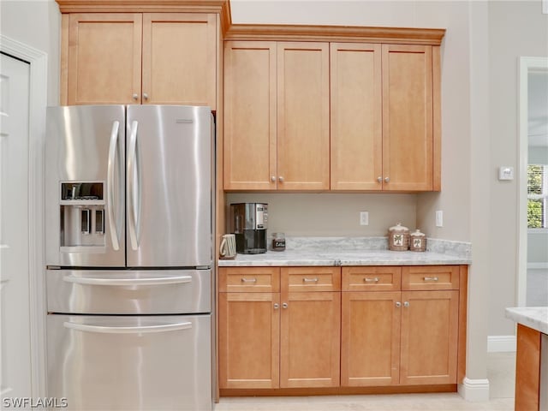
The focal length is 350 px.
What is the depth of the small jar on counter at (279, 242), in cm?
274.0
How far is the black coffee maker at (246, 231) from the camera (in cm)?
252.0
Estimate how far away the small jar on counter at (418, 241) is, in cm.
272.1
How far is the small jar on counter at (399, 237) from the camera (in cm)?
278.5
